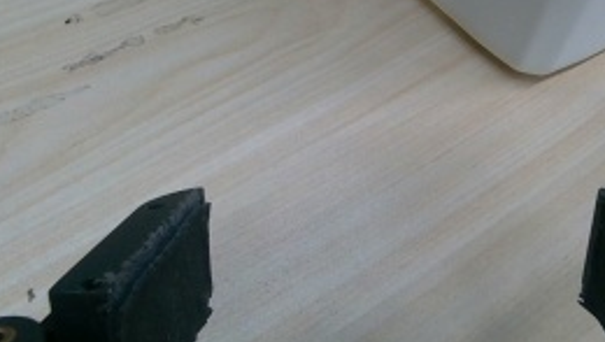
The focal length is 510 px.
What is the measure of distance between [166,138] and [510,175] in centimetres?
11.0

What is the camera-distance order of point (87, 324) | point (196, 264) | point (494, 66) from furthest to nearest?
1. point (494, 66)
2. point (196, 264)
3. point (87, 324)

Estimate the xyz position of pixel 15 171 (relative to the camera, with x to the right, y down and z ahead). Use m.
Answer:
(-0.086, 0.000, 0.162)

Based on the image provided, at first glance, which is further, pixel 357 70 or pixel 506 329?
pixel 357 70

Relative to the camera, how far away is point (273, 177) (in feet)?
0.514

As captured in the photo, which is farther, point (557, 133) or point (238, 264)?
point (557, 133)

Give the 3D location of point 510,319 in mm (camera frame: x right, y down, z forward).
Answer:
(55, 40, 128)

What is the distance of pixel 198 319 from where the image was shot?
0.094m

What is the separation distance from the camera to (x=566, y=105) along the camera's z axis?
16.8 centimetres

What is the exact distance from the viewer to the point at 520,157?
15.7cm

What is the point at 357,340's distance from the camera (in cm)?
12.8

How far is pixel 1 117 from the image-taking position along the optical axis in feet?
0.572

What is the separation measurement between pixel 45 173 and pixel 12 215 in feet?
0.050

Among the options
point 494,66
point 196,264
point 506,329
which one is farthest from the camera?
point 494,66

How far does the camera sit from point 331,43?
189mm

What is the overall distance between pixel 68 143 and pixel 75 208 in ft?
0.083

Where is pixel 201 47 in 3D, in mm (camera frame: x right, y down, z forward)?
(-36, -45, 190)

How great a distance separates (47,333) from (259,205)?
0.284 feet

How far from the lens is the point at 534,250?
139 millimetres

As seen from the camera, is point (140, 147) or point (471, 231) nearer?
point (471, 231)

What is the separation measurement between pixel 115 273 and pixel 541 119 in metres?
0.146

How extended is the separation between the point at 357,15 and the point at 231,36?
0.160ft

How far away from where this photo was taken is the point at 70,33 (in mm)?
196
